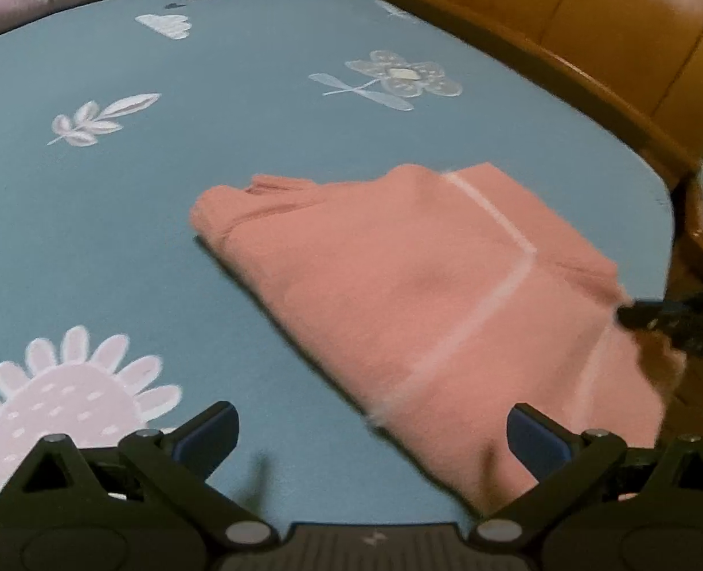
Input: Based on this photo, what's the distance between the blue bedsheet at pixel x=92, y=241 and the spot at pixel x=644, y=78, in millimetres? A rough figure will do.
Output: 856 mm
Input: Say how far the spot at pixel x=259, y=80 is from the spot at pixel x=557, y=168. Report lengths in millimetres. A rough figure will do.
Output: 383 mm
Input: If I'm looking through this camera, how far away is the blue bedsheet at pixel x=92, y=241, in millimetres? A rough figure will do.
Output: 257 mm
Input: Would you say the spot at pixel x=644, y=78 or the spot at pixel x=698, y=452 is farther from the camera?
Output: The spot at pixel x=644, y=78
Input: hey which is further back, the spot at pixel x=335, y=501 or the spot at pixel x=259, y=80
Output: The spot at pixel x=259, y=80
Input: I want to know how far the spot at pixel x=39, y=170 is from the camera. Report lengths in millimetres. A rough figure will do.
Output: 284 mm
